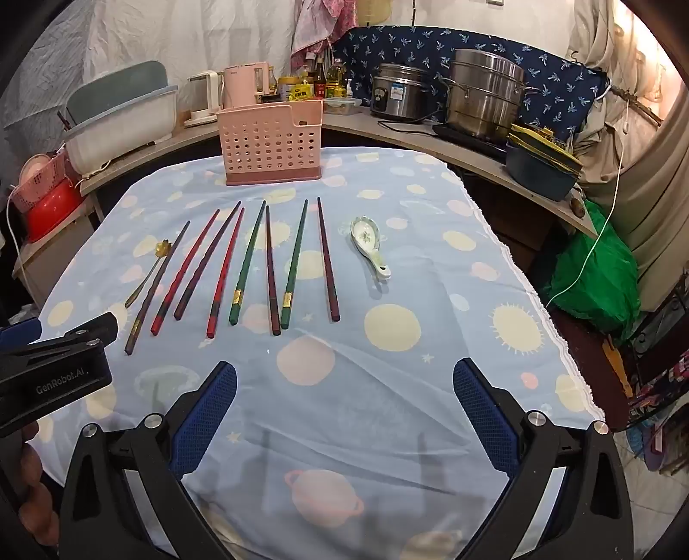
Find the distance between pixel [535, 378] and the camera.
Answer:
Roughly 191 mm.
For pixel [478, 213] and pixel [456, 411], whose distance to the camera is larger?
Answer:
The more distant is pixel [478, 213].
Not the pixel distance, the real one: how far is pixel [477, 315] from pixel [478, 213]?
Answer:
I'd say 253 mm.
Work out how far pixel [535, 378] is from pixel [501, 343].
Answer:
50 mm
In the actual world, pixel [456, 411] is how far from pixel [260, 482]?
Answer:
Straight line: 150 mm.
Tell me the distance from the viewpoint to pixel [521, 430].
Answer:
It's 60 mm away.
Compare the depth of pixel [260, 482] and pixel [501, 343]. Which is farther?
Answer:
The farther one is pixel [501, 343].
